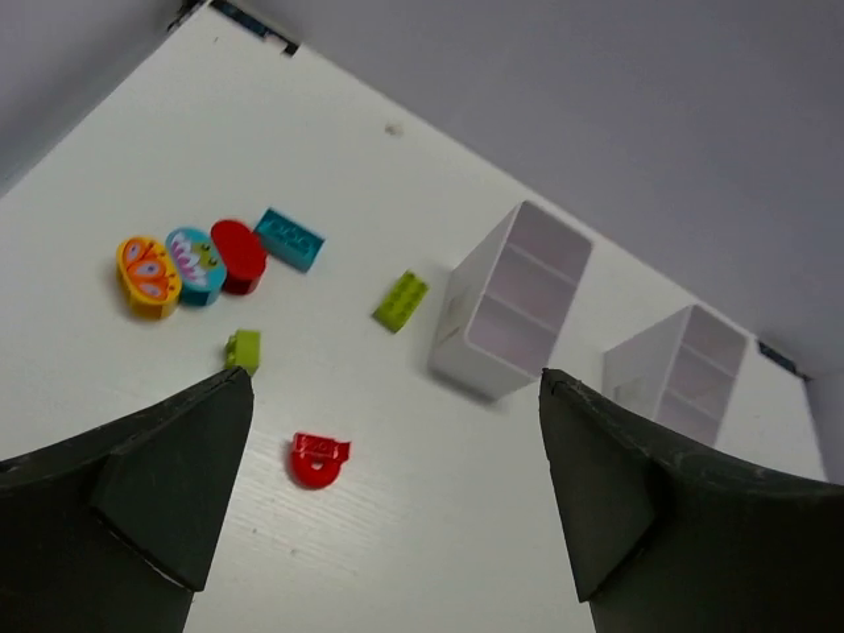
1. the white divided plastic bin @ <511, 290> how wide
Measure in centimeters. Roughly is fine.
Around 13 cm
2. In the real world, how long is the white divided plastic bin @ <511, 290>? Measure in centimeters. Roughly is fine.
Around 19 cm
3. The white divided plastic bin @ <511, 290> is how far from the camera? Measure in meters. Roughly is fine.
Around 0.55 m
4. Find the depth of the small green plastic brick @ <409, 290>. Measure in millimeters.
Around 544 mm
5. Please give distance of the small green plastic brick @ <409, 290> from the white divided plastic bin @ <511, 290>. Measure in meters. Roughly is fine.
Around 0.11 m
